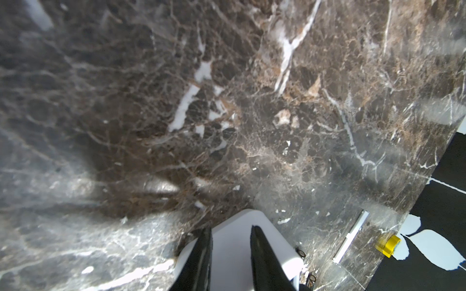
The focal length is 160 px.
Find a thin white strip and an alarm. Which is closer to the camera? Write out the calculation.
Thin white strip: pixel (350, 236), depth ≈ 27.1 cm
Alarm: pixel (231, 251), depth ≈ 9.7 cm
Depths: 9.7 < 27.1
Closer: alarm
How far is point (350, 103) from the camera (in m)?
0.16
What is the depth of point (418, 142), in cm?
29.8
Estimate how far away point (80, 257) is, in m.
0.08
